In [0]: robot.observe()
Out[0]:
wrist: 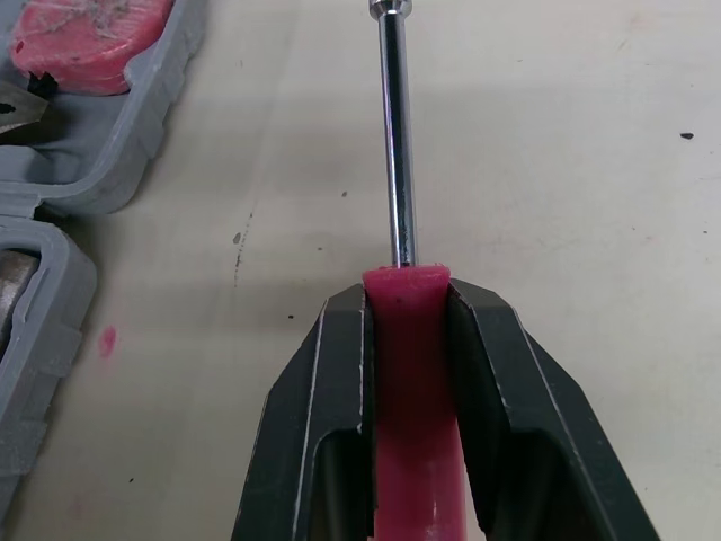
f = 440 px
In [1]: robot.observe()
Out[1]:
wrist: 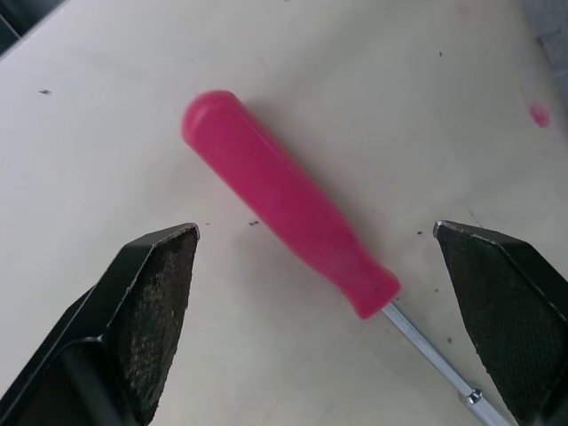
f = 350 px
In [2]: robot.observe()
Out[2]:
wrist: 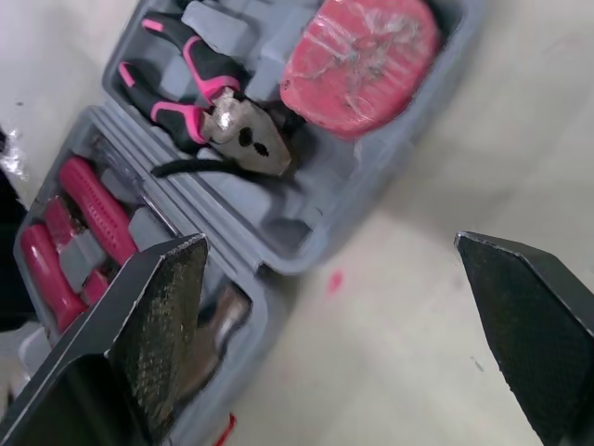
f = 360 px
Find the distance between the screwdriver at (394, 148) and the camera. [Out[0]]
0.100 meters
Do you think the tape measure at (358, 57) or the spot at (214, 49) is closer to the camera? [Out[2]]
the tape measure at (358, 57)
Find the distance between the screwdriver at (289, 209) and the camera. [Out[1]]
0.112 meters
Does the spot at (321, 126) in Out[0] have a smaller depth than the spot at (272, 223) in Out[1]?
no
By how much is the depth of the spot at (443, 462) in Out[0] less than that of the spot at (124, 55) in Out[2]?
0.142 meters
